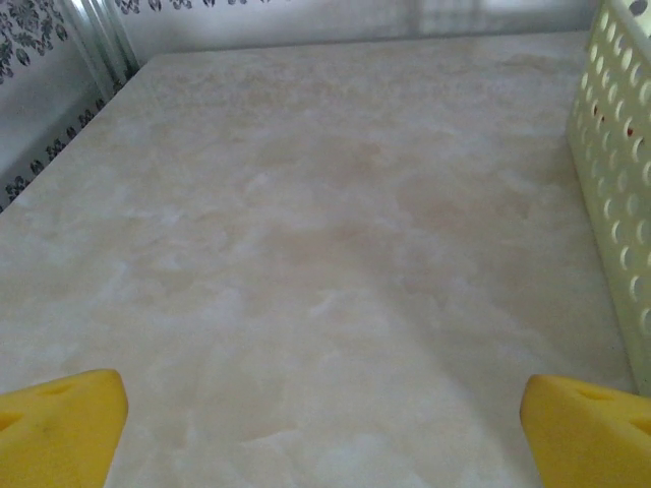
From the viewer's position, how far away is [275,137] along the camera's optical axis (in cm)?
29.2

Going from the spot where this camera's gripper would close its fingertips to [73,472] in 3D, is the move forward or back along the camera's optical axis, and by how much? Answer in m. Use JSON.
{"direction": "back", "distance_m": 0.017}

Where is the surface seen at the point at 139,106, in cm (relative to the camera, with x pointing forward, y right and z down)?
(35.2, -15.9, -12.5)

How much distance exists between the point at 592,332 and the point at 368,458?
0.106 meters

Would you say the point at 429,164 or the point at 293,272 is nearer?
the point at 293,272

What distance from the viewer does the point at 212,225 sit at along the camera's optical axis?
23.5 centimetres

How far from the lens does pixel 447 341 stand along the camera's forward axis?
169 mm

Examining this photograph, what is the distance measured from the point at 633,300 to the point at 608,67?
0.376ft

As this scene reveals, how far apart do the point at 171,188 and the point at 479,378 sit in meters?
0.214

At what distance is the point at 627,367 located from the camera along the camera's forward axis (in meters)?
0.153

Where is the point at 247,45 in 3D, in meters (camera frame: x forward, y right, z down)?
(0.431, -0.077, -0.219)

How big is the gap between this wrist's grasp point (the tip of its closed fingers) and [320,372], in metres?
0.075

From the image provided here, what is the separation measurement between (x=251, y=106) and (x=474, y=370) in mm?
265

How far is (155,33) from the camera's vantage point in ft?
1.420

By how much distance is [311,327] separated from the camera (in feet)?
0.595

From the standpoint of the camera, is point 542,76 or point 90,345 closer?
point 90,345

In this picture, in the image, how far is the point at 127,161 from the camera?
0.294 meters

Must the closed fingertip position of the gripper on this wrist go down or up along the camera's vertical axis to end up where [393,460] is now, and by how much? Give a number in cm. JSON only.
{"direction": "down", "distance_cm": 4.1}

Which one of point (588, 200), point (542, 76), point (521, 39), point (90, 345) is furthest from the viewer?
point (521, 39)

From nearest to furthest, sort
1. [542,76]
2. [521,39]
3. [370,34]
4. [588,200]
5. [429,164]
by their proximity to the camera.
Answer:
[588,200] < [429,164] < [542,76] < [521,39] < [370,34]

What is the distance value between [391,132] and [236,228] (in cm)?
12.9

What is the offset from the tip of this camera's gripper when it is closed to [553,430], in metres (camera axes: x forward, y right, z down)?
(-0.012, 0.048, 0.004)

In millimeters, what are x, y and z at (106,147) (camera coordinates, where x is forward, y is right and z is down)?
(310, -166, -78)

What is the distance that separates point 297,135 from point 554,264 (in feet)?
0.611

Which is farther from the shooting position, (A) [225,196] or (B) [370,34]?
(B) [370,34]

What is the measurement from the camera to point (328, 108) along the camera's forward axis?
0.312m

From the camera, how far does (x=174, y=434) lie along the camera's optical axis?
0.510 feet
